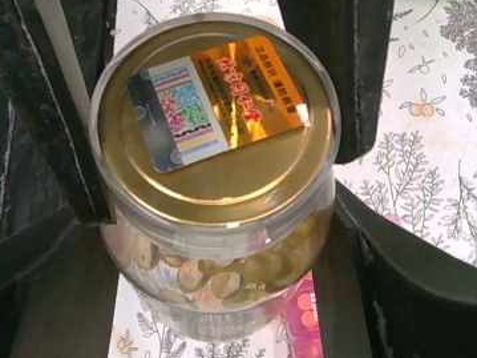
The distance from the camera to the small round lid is 7.7cm.
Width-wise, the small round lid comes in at 3.9cm.
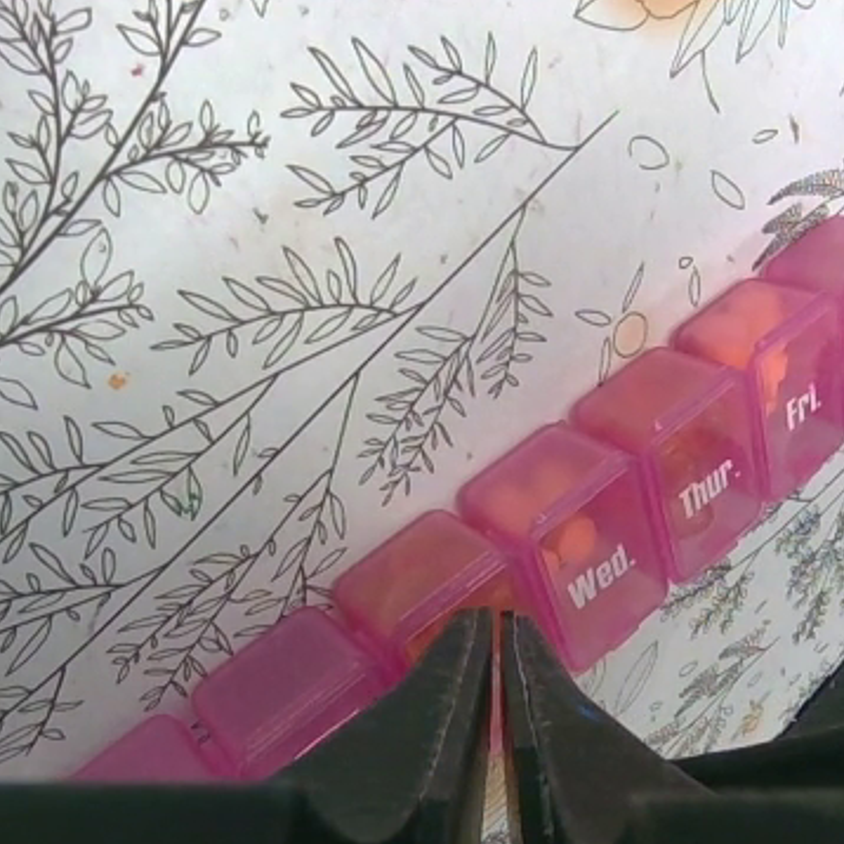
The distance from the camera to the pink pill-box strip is 16.5cm.
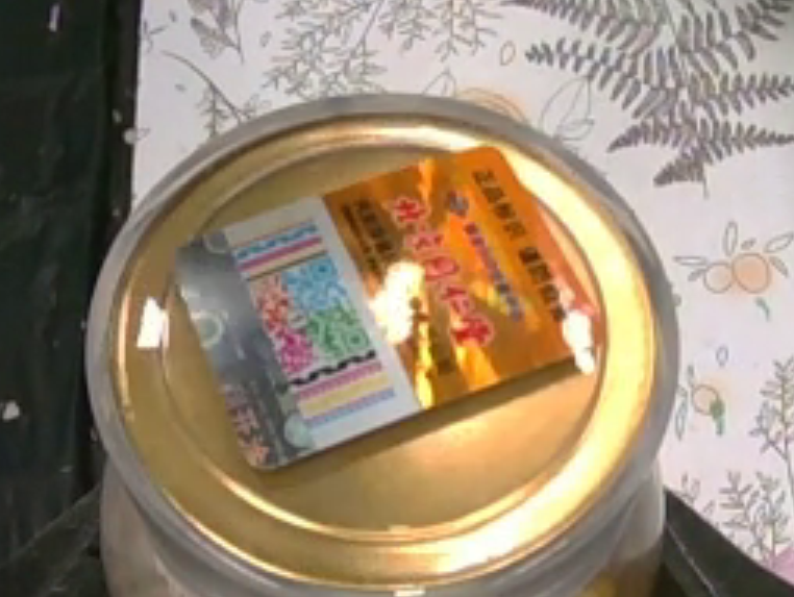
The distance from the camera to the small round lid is 7.6cm.
